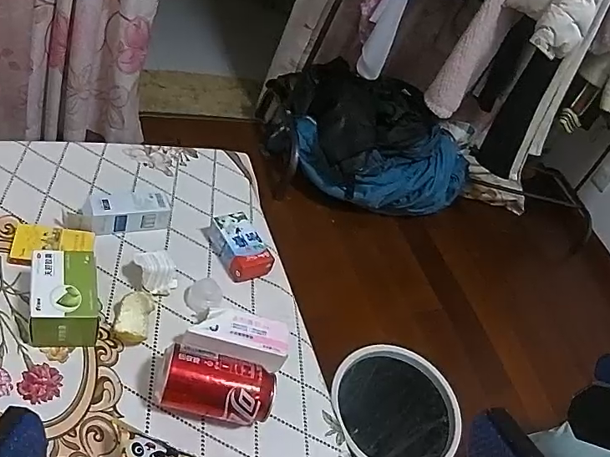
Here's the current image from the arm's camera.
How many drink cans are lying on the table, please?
There is one drink can on the table.
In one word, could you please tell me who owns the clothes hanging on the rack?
Unknown
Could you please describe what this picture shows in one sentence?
Small boxes, a drink can and a few other little items lie on a table with a patterned cloth, beside a wooden floor with a round bin and a rack of hanging clothes.
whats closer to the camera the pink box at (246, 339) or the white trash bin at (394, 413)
The pink box.
